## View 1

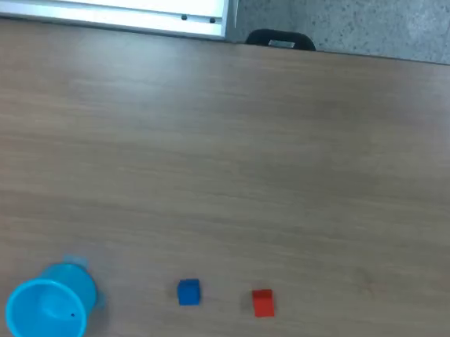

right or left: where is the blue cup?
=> left
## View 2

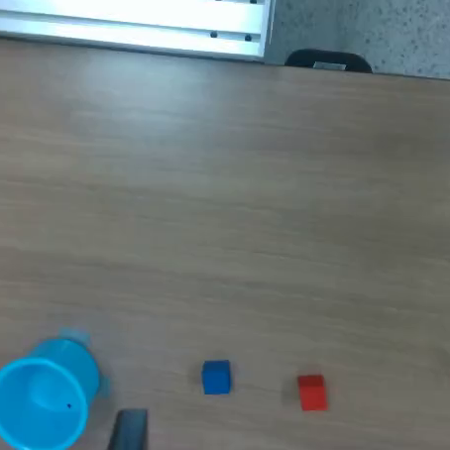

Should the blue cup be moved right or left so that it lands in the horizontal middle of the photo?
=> right
